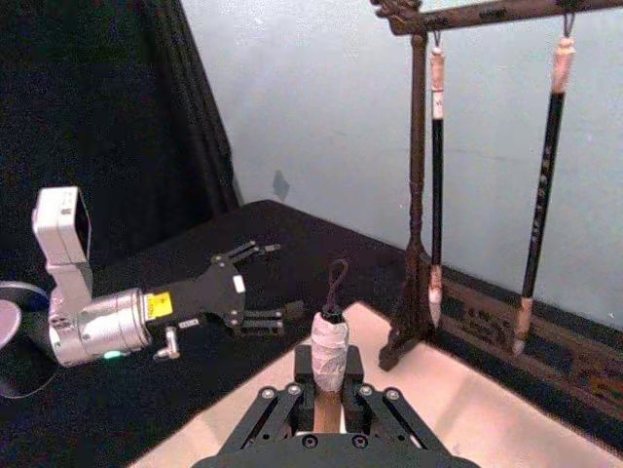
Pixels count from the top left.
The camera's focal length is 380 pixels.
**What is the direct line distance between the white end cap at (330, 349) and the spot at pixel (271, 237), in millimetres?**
623 millimetres

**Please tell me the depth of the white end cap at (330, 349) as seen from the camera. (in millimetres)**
136 millimetres

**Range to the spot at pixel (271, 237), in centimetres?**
75.3 centimetres

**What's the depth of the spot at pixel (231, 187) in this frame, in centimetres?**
100.5 centimetres

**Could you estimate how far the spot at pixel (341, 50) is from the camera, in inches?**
22.0 inches

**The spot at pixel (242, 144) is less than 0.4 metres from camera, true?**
nope

